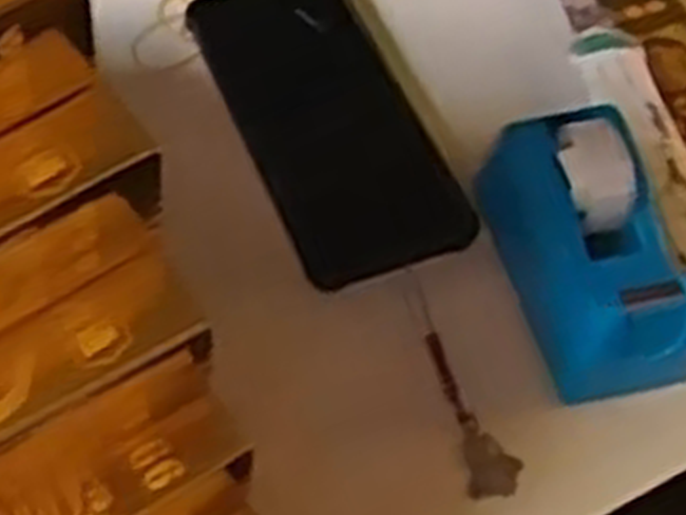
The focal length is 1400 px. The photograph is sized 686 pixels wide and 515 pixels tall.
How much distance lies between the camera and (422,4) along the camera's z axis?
2.232 ft

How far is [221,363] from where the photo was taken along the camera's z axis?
0.569 meters

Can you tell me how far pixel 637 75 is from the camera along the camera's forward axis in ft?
2.110

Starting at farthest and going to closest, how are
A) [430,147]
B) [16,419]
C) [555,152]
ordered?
[430,147]
[555,152]
[16,419]

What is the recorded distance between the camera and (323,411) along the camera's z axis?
0.562m

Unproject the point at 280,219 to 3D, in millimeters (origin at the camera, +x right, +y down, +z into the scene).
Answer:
(-27, -16, 597)

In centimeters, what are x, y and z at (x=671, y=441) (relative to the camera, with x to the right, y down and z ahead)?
(12.7, 7.2, 57.1)

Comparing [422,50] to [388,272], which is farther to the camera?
[422,50]

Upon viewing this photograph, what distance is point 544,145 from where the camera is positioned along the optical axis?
570mm

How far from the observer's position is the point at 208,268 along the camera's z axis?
58.5 centimetres

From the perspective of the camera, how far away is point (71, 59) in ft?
1.138

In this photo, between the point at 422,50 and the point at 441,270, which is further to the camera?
the point at 422,50

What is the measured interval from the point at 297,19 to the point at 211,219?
0.117m

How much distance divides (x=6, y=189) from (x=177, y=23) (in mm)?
337

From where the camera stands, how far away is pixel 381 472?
55.4cm

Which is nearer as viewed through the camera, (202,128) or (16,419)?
(16,419)

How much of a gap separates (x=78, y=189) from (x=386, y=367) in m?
0.251

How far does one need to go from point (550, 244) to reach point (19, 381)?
272 millimetres

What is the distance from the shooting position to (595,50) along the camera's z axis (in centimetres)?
66.0

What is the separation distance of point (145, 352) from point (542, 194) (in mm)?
244

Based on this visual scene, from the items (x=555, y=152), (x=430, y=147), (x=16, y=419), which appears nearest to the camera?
(x=16, y=419)

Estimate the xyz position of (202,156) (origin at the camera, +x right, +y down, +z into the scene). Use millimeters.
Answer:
(-62, -44, 615)

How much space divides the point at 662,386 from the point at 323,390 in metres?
0.131
